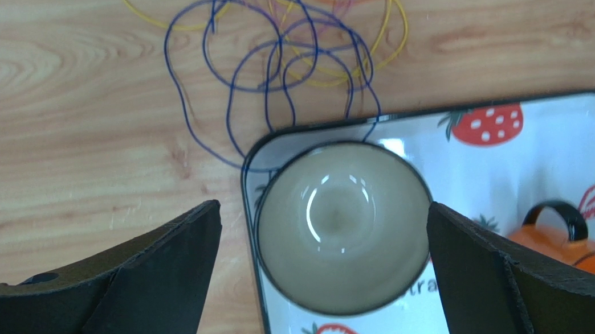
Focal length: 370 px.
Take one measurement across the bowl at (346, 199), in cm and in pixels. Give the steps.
True size ≈ 12.7 cm
Opposite edges: (339, 314), (345, 141)
Size in pixels = √((345 − 339)² + (314 − 141)²) = 173 px
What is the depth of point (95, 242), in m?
0.313
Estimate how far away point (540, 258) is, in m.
0.091
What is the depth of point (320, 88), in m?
0.317
